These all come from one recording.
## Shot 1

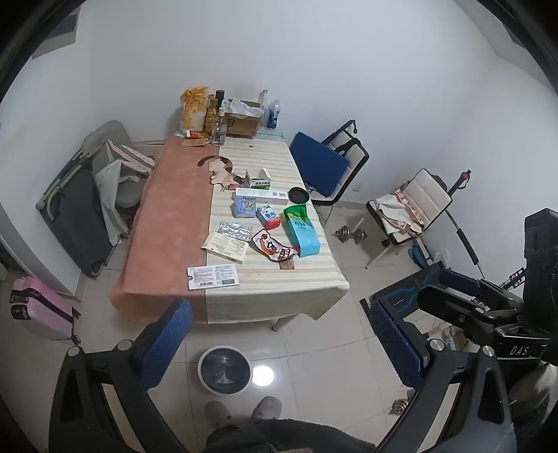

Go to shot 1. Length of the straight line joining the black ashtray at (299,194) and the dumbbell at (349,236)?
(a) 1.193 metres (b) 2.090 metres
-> (a)
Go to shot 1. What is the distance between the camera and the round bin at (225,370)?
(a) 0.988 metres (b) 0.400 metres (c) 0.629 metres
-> (a)
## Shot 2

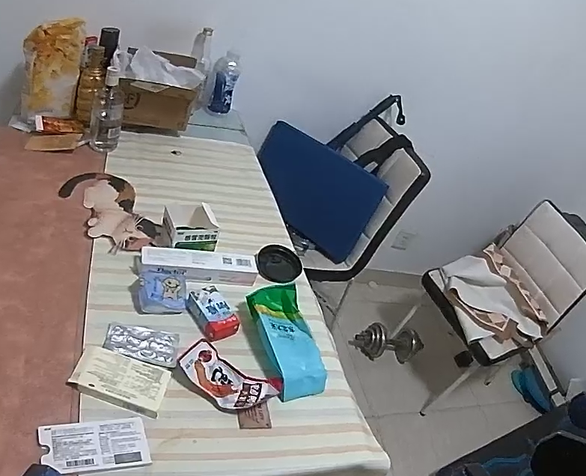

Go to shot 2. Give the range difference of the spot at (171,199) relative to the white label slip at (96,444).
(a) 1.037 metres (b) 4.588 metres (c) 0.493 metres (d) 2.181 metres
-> (c)
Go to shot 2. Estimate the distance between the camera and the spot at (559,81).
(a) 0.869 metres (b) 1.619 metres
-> (b)
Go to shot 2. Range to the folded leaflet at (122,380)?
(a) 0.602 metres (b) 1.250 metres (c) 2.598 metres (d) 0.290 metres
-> (a)
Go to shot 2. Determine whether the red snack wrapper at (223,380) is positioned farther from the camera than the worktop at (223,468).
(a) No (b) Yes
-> (b)
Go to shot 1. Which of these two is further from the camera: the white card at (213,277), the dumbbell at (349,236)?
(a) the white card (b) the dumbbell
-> (b)
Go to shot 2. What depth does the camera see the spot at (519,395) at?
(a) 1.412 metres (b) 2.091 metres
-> (b)
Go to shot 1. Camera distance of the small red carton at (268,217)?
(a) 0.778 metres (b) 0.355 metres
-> (a)
